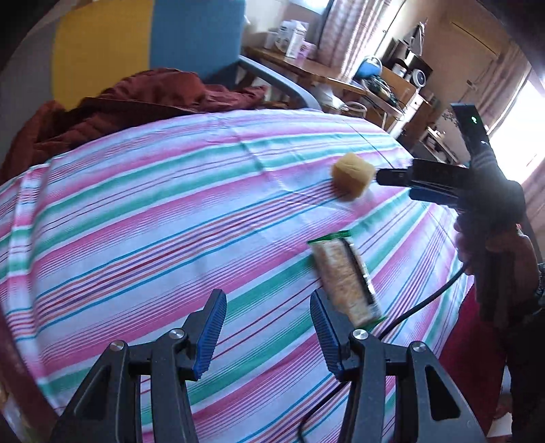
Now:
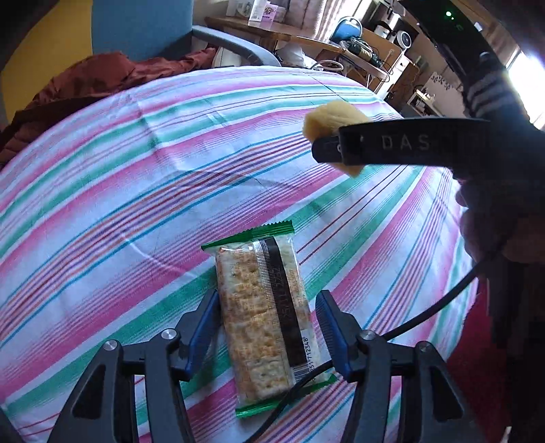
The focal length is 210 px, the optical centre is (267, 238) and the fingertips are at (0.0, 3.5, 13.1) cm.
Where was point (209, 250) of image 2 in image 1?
[311, 243]
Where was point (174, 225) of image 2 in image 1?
[288, 224]
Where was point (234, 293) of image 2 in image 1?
[334, 265]
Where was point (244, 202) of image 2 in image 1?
[327, 217]
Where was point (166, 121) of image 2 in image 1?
[263, 151]
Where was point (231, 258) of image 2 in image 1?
[329, 246]
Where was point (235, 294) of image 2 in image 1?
[335, 266]
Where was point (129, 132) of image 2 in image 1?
[234, 152]
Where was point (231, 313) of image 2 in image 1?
[334, 274]
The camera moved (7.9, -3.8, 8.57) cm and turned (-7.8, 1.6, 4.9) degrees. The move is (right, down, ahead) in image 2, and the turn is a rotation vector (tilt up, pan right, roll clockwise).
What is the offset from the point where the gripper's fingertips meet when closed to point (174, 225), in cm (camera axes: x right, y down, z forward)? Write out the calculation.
Match in image 1: (288, 224)
Lens distortion: small
Corrected for the turn = (288, 224) rotated by (7.8, -1.6, -4.9) degrees = (280, 193)
Parallax in x = 280 - 174 = 106 px
Pixels from centre = 280 - 267 = 13 px
Depth = (focal length * move right - pixels from centre * move ahead) / parallax = (210 * 7.9 - 13 * 8.57) / 106 = (1659 - 111.41) / 106 = 1547.59 / 106 = 14.6 cm
Right of the camera ≈ -6.9 cm
Down from the camera ≈ -1.0 cm
From the fingertips = (right, down, depth) - fingertips = (-6.9, -1.0, 14.6) - (0.0, 3.5, 13.1) = (-6.9, -4.5, 1.5) cm
Between the fingers? no
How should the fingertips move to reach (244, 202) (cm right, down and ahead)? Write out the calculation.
Match in image 1: (327, 217)
Lens distortion: small
Corrected for the turn = (327, 217) rotated by (7.8, -1.6, -4.9) degrees = (319, 183)
Parallax in x = 319 - 244 = 75 px
Pixels from centre = 319 - 267 = 52 px
Depth = (focal length * move right - pixels from centre * move ahead) / parallax = (210 * 7.9 - 52 * 8.57) / 75 = (1659 - 445.64) / 75 = 1213.36 / 75 = 16.2 cm
Right of the camera = (x - centre x) * depth / focal length = (244 - 267) * 16.2 / 210 = -1.8 cm
Down from the camera = (y - centre y) * depth / focal length = (202 - 238) * 16.2 / 210 = -2.8 cm
From the fingertips = (right, down, depth) - fingertips = (-1.8, -2.8, 16.2) - (0.0, 3.5, 13.1) = (-1.8, -6.3, 3.1) cm
Between the fingers? no
